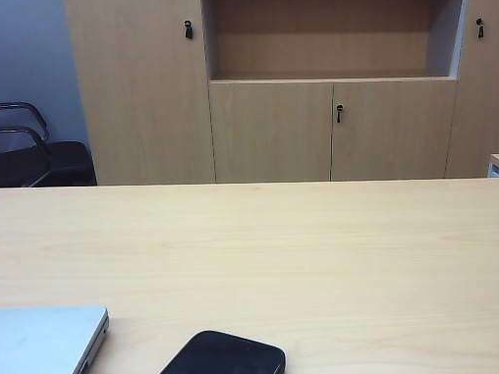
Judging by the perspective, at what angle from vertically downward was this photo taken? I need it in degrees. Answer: 70°.
